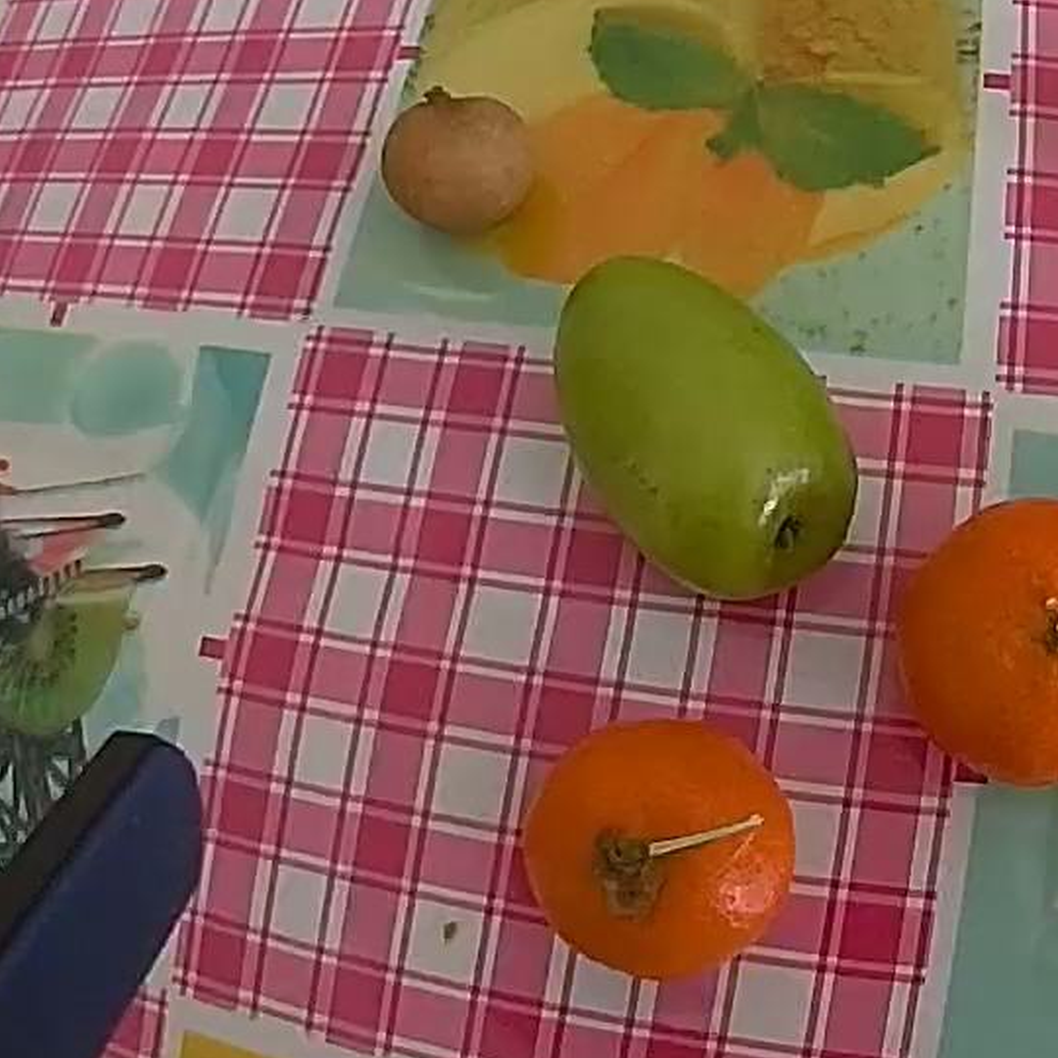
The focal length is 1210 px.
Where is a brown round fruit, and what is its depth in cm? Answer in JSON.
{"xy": [457, 165], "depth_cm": 19.9}
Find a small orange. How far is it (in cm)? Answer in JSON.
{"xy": [1045, 624], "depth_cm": 14.7}
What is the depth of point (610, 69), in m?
0.227
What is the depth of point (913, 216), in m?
0.206
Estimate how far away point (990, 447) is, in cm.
19.0
